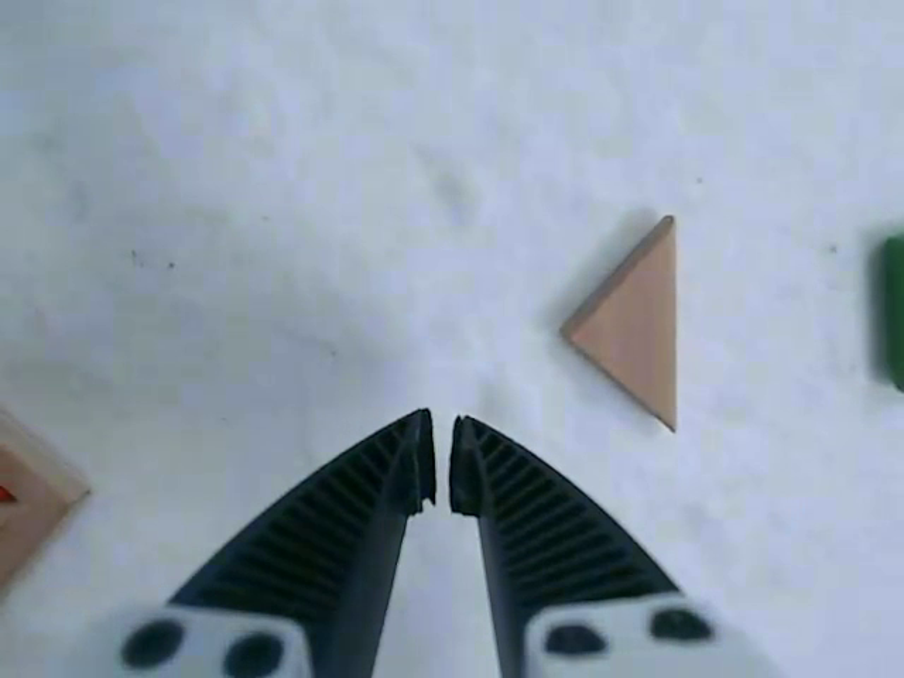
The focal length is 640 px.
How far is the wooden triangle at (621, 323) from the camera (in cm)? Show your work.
Actual size ≈ 2.4 cm
Endpoints: (565, 323), (675, 323)
Size in pixels = 675 − 565 = 110 px
Distance = focal length × actual size ÷ size in pixels = 640 × 2.4 ÷ 110 = 14.0 cm
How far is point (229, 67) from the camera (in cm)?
13.7
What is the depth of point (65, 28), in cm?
13.7
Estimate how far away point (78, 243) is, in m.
0.15
